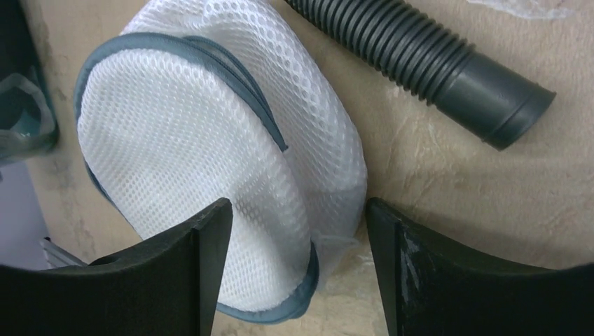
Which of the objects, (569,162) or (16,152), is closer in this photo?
(569,162)

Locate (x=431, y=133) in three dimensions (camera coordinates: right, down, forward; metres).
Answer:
(0.054, -0.017, 0.127)

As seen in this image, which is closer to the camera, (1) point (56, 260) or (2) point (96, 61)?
(2) point (96, 61)

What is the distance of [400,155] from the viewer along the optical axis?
0.14 metres

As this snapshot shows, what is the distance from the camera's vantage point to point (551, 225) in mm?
110

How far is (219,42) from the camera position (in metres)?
0.14

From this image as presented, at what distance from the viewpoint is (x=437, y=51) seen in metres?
0.10

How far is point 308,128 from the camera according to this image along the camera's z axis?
0.433 feet

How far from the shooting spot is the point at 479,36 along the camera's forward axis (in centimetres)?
10.9

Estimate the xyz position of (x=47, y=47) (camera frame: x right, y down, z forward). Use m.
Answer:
(-0.302, -0.150, 0.357)

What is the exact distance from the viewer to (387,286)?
117 mm

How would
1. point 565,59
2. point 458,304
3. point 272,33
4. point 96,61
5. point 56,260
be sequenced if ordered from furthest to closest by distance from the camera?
point 56,260 > point 96,61 > point 272,33 > point 565,59 > point 458,304

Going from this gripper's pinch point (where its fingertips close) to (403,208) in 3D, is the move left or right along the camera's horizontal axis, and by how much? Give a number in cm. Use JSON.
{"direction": "right", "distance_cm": 4.9}

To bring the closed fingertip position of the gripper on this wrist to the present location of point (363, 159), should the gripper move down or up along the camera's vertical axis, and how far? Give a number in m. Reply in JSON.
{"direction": "up", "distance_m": 0.021}

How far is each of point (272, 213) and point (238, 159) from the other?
28 mm

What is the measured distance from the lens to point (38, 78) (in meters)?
0.39

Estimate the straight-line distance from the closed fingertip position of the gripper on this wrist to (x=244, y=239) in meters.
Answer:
0.04

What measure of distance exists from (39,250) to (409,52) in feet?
2.65

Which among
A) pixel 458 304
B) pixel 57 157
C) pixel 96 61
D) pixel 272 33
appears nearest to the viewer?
pixel 458 304

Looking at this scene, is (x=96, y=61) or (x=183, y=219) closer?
(x=96, y=61)

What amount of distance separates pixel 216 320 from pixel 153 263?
0.24 metres

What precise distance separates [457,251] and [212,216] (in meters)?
0.09

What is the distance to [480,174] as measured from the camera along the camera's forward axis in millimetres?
120

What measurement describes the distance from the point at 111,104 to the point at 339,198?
0.424ft

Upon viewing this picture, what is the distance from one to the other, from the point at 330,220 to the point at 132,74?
0.377ft

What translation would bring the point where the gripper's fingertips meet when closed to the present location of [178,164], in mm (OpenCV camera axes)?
(-67, -20, 19)

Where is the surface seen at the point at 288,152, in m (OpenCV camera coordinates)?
(-0.006, -0.009, 0.131)
